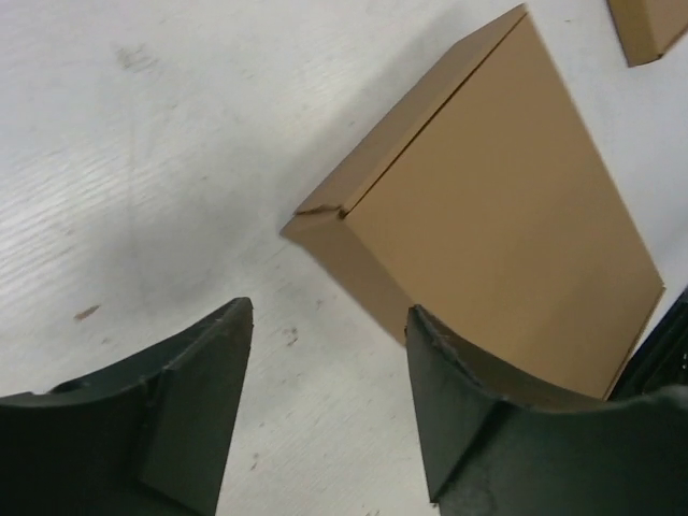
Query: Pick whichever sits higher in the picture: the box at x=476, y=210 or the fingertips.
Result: the box at x=476, y=210
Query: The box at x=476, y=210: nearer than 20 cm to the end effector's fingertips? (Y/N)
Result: Y
